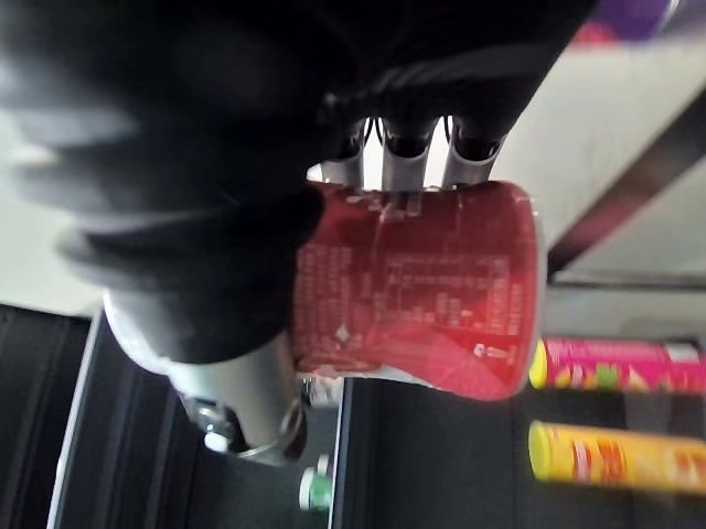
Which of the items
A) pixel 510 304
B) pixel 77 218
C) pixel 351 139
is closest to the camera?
pixel 77 218

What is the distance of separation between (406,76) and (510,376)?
0.076 meters

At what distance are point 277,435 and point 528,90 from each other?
10.1 cm

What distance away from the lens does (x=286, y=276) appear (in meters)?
0.067

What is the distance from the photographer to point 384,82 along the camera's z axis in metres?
0.068

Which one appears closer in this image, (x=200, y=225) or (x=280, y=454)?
(x=200, y=225)

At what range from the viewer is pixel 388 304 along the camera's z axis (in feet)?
0.291

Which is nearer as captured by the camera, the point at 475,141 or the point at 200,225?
the point at 200,225

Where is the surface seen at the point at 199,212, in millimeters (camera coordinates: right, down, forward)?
(-22, -10, 51)

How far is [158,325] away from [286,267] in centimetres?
2.6

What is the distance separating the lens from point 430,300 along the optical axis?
0.087 meters

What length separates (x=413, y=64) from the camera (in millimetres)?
64

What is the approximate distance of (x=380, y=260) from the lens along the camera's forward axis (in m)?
0.090

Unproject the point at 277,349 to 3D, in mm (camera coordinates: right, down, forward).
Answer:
(-15, 16, 74)

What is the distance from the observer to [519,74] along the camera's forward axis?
0.224 ft

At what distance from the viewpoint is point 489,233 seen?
87 millimetres

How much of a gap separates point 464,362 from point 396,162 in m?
0.077

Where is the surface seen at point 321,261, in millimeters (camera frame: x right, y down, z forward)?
(-6, -4, 91)

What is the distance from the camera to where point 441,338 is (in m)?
0.088

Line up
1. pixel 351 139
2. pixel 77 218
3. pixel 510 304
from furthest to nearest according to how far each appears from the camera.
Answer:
pixel 351 139 > pixel 510 304 > pixel 77 218

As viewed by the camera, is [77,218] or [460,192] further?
[460,192]

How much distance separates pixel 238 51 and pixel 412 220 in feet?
0.201

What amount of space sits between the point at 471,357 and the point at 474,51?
0.225ft
